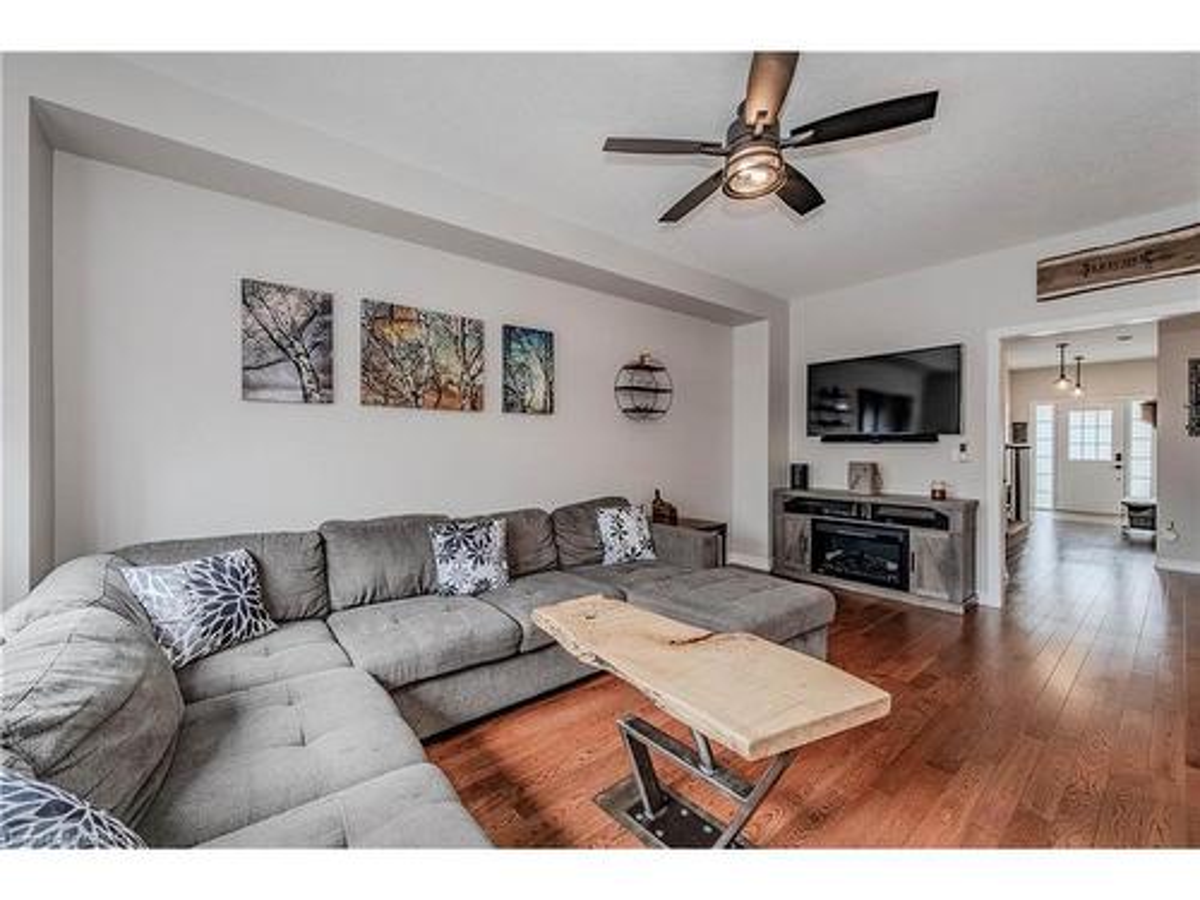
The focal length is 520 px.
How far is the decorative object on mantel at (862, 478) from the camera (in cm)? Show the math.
Endpoints: (846, 478), (882, 478)
Physical span ≈ 31.1 cm
Span in the image = 882 - 846 = 36 px
Distance from the camera = focal length * physical span / span in the image = 520 * 31.1 / 36 = 449.2 cm
